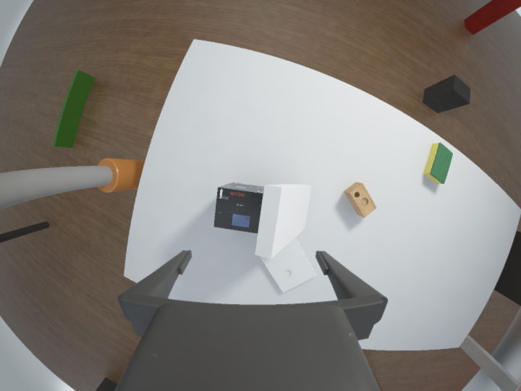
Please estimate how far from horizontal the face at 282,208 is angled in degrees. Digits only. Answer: 67
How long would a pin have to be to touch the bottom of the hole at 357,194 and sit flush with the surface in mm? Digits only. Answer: 14
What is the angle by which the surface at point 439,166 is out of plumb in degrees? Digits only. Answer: 90
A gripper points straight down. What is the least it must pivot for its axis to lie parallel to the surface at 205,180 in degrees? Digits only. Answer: 90
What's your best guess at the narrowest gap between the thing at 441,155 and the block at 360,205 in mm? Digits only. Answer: 185
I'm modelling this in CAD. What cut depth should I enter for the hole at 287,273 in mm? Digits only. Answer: 4
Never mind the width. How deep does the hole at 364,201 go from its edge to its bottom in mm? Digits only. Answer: 6
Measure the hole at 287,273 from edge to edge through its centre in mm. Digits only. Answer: 19
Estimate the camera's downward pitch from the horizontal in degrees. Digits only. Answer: 83
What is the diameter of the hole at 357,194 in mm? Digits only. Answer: 13
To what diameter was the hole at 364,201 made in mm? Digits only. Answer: 19
